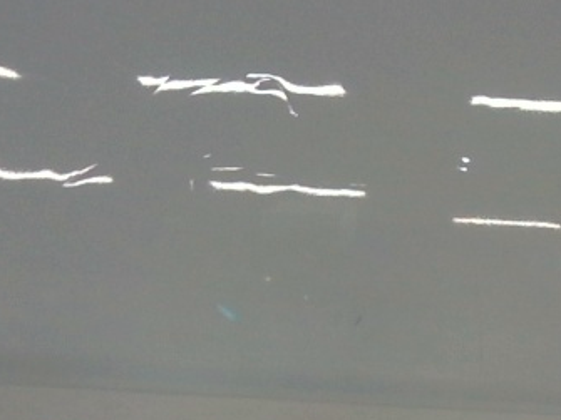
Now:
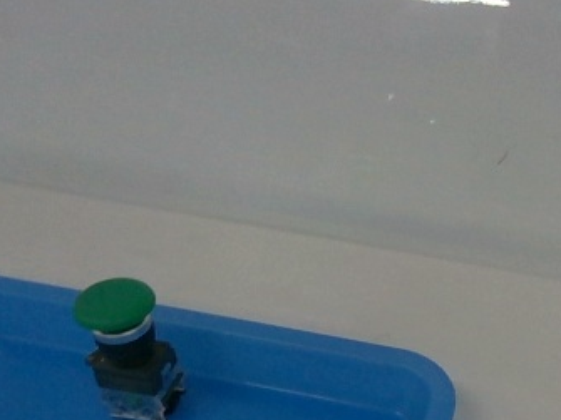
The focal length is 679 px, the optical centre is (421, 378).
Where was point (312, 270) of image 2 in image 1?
out of view
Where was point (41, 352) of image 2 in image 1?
out of view
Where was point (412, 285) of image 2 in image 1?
out of view
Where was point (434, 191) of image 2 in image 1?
[308, 349]
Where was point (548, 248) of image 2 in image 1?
[403, 383]
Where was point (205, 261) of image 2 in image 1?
out of view
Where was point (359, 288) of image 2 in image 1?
out of view
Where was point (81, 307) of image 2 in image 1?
out of view
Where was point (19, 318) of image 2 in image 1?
out of view
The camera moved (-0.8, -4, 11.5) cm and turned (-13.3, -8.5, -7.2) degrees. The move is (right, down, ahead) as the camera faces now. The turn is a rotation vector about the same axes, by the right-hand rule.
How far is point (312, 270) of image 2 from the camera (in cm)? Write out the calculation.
Same point in image 1: out of view, so can't triangulate
Depth ≈ 47.9 cm
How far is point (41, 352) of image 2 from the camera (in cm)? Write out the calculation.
Same point in image 1: out of view, so can't triangulate
Depth ≈ 39.5 cm
